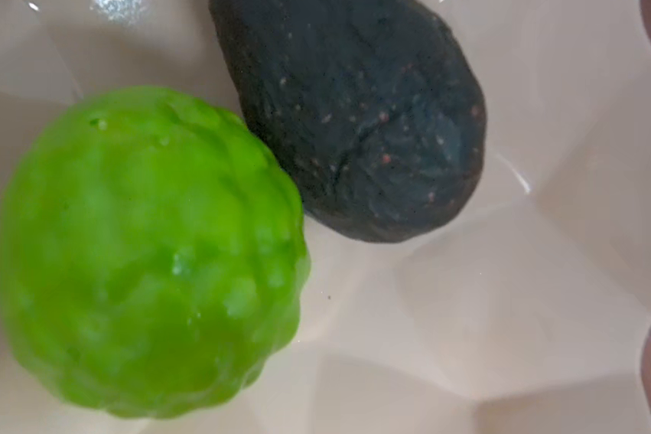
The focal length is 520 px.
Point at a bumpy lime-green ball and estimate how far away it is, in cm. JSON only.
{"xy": [151, 248], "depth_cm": 10.1}
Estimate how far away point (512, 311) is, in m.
0.169
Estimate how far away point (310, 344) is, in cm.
17.2
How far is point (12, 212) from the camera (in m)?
0.108
